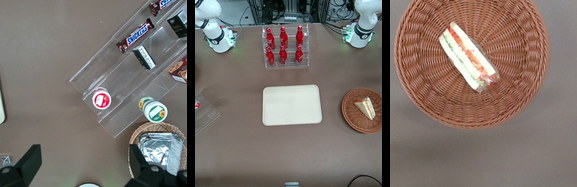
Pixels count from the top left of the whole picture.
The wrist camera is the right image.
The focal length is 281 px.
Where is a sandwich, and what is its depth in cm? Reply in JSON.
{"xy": [468, 57], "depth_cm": 49.4}
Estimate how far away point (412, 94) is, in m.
0.56
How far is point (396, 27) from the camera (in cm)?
57.4
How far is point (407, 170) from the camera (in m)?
0.66
